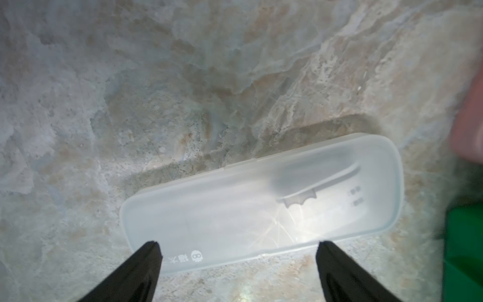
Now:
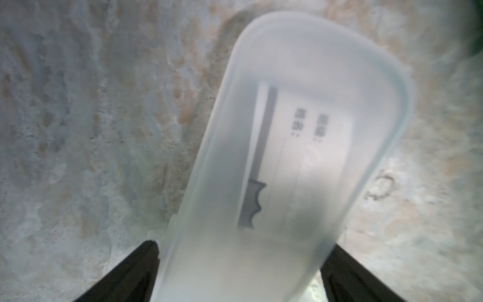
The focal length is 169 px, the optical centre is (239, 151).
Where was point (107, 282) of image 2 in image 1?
on the gripper
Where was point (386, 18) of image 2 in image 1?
[409, 205]
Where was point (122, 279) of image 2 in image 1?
on the gripper
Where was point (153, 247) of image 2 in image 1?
on the gripper
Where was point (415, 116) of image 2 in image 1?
[402, 253]
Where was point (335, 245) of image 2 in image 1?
moved
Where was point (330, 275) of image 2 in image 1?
on the gripper
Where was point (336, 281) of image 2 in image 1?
on the gripper
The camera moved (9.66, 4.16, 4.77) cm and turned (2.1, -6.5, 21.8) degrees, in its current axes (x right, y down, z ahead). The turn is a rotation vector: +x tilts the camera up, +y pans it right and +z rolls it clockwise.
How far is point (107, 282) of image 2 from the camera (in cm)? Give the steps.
In image 1: it moves with the camera, so can't triangulate
Estimated depth ≈ 6.4 cm
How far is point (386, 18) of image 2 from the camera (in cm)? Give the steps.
In image 1: (409, 205)
Lens distortion: small, but non-square pixels can throw off triangulation
Estimated depth ≈ 7.2 cm
